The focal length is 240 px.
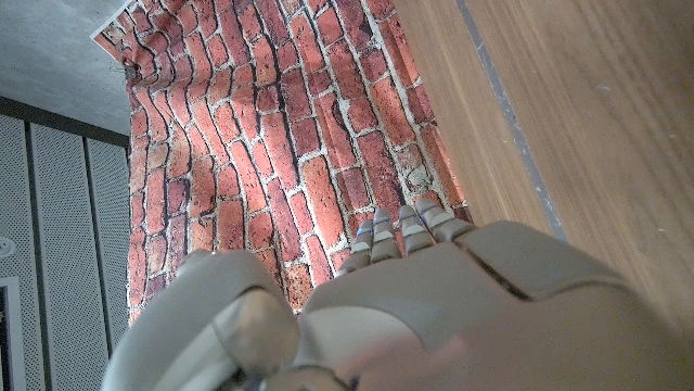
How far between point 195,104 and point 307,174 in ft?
1.341

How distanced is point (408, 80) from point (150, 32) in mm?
857

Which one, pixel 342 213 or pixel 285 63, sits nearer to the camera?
pixel 342 213

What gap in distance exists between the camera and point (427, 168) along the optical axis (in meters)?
0.509

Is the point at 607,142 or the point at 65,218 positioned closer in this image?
the point at 607,142

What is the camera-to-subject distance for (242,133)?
0.619 meters

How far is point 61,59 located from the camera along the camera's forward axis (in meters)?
0.938

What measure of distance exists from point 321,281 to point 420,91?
17.87 inches

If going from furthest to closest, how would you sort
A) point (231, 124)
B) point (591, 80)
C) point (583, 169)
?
point (231, 124) → point (583, 169) → point (591, 80)

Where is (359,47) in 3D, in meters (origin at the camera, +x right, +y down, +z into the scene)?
(0.046, -0.366, 0.622)

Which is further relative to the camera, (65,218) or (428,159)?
(65,218)

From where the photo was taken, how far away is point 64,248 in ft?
3.436

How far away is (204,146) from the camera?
69.5 centimetres

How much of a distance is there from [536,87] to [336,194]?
1.192ft

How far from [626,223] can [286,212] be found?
20.78 inches

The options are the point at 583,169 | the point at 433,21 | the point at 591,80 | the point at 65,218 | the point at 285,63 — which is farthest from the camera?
the point at 65,218

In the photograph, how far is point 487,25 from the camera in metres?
0.241

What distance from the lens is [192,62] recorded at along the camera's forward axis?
0.786m

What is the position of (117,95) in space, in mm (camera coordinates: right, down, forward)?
(-1077, -472, 1160)

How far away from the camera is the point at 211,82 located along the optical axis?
714 millimetres

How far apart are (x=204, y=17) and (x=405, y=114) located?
730 millimetres

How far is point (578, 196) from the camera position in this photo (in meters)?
0.193

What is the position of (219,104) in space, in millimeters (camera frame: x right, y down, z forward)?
(-325, -237, 642)
